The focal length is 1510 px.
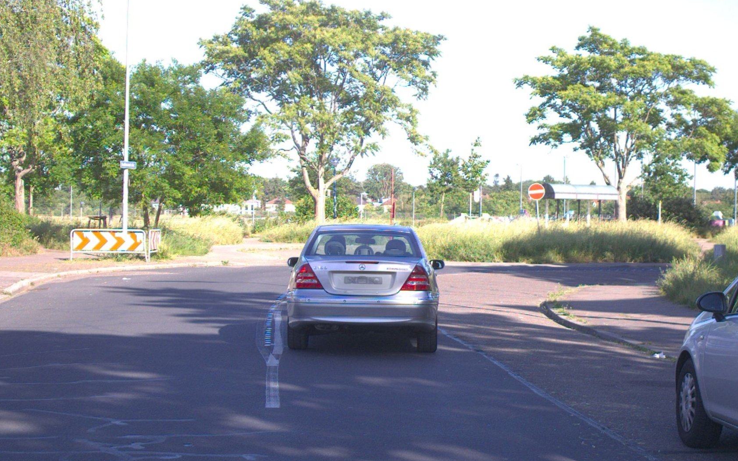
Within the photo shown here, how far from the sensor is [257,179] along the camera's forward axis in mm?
50438

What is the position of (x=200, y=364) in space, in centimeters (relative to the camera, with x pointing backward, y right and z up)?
(-1532, -171, -135)

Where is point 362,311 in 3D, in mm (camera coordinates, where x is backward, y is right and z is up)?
(-15597, -67, -837)

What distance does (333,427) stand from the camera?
10.9 m

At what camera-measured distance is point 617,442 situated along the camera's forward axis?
10.4 metres

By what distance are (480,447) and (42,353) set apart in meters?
7.77

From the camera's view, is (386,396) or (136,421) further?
(386,396)

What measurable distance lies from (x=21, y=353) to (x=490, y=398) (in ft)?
19.8

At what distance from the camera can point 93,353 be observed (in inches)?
643

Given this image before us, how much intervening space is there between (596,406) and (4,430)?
15.7 ft

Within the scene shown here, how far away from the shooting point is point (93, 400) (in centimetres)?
1246

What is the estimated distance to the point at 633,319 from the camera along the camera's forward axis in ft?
74.2

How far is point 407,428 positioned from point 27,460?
289 cm

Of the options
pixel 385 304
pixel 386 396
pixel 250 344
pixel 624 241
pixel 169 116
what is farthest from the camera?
pixel 624 241

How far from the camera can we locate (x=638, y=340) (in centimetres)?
1921

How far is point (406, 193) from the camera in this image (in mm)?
72983

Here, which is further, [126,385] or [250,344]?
[250,344]

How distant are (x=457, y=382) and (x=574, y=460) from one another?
4387 mm

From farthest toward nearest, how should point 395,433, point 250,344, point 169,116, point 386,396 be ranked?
point 169,116
point 250,344
point 386,396
point 395,433

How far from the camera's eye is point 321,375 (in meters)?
14.5

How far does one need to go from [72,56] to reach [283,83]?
31461 millimetres

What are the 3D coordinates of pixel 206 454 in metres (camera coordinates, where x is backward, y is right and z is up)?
(-9.60, -1.04, -1.42)

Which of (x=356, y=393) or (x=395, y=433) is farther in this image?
(x=356, y=393)
